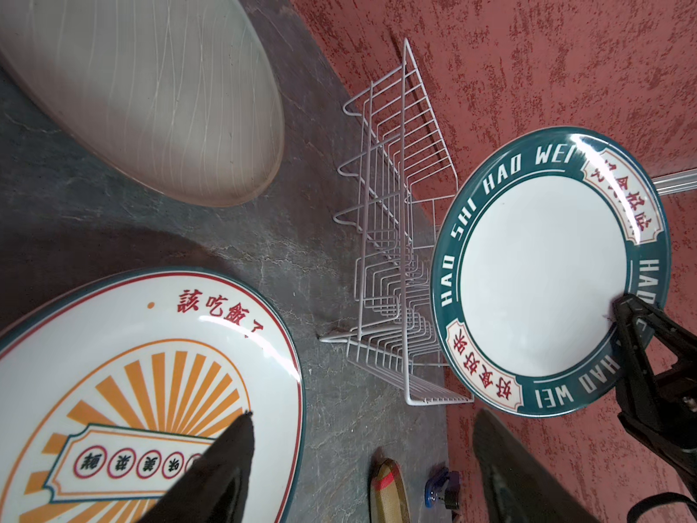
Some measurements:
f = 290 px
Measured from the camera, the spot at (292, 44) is 37.7 cm away.
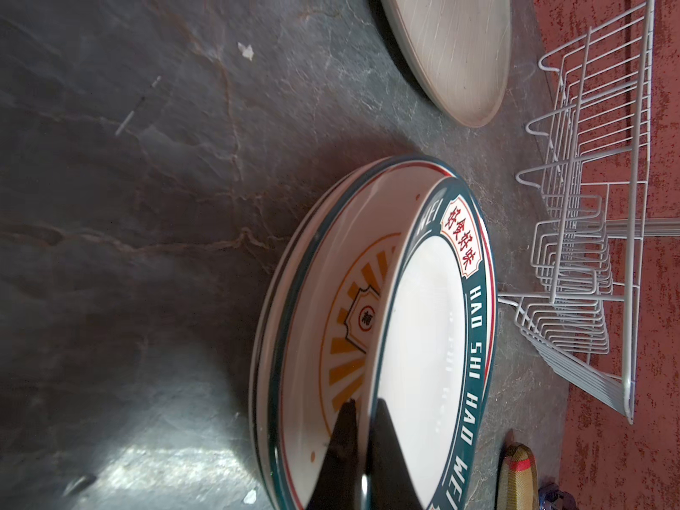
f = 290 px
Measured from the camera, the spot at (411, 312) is 17.3 cm away.
